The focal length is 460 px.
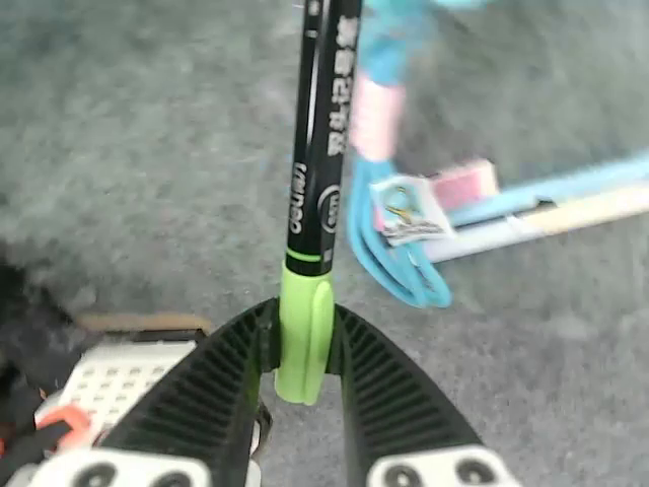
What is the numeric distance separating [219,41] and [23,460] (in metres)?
0.216

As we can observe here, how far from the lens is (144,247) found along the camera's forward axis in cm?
21.9

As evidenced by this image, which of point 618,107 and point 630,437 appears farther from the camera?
point 630,437

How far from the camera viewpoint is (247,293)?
23.1cm

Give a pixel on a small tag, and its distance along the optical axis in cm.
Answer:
(404, 208), 20.6 cm

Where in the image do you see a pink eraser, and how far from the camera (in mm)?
(462, 182), 205 mm

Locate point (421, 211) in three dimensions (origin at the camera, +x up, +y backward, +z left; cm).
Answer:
(1.5, -20.5, -3.9)

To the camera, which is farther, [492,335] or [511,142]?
[492,335]

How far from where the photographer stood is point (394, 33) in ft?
0.643

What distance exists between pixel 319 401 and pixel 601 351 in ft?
0.526

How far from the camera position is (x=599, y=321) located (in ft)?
0.824

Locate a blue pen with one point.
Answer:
(568,182)

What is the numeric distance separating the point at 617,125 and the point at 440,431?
19.7 centimetres

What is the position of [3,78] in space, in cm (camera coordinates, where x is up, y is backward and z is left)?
(6.9, -19.0, 13.8)

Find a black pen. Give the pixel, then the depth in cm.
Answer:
[321,151], 10.3 cm

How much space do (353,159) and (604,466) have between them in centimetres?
25.3

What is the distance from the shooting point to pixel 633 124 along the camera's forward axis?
21.8cm

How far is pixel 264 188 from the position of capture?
214mm

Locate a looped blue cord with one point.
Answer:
[391,260]

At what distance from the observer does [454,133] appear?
0.695 feet

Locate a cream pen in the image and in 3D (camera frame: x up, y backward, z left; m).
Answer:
(568,212), at (0.015, -0.224, -0.114)

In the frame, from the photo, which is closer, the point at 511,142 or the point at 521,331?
the point at 511,142

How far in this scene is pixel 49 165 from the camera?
0.203 m
